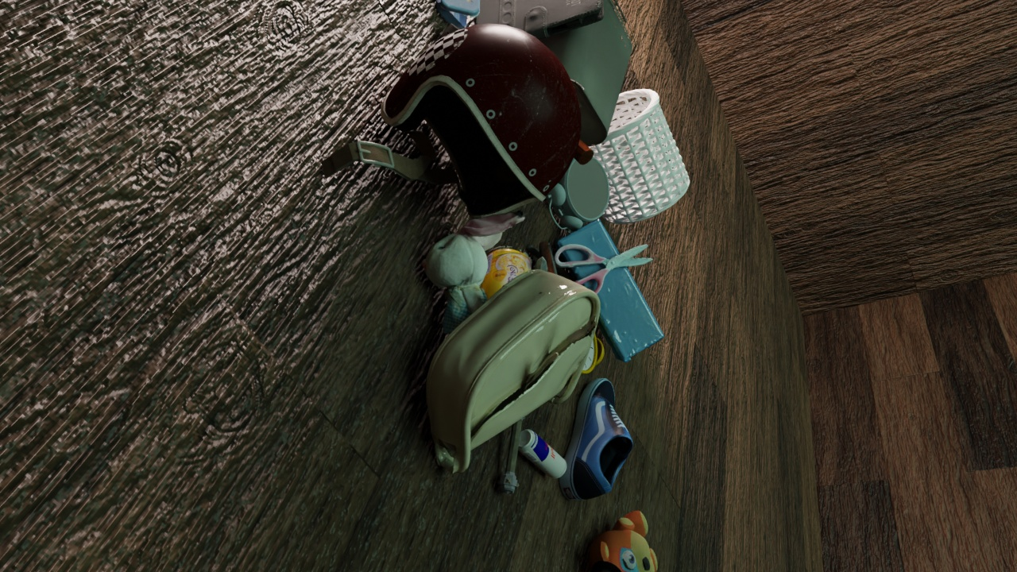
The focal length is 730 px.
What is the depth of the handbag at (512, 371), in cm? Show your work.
Endpoints: (429, 426), (596, 294)
Actual size: about 24.3 cm
Apparent size = sqrt((596 - 429)^2 + (426 - 294)^2) = 213 px
Distance from the camera = focal length * actual size / apparent size = 730 * 24.3 / 213 = 83.3 cm
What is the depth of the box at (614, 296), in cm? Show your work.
Endpoints: (584, 226), (657, 342)
Actual size: about 23.7 cm
Apparent size = sqrt((657 - 584)^2 + (342 - 226)^2) = 137 px
Distance from the camera = focal length * actual size / apparent size = 730 * 23.7 / 137 = 126.3 cm
